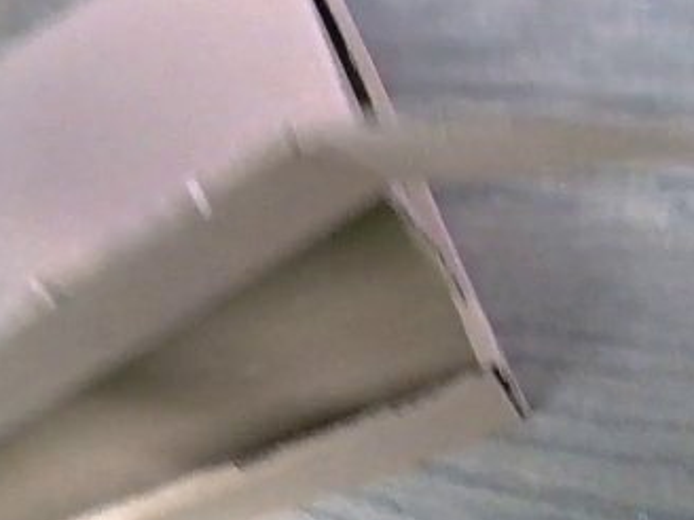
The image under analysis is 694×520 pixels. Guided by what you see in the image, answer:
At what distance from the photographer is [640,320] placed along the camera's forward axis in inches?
9.89

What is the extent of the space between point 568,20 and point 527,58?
0.019 m

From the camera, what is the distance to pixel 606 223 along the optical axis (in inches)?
10.51

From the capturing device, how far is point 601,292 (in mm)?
258

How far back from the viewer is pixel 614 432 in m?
0.241

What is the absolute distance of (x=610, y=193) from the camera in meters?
0.271

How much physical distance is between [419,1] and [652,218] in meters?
0.127

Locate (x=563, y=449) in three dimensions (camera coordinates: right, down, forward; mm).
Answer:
(62, 55, 243)

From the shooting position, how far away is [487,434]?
251mm

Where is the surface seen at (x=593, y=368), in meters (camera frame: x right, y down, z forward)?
(0.072, 0.032, 0.250)

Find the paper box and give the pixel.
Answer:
(72,178)

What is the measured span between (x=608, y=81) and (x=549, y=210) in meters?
0.050

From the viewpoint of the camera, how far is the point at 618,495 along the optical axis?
9.19 inches

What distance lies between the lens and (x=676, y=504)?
8.99 inches
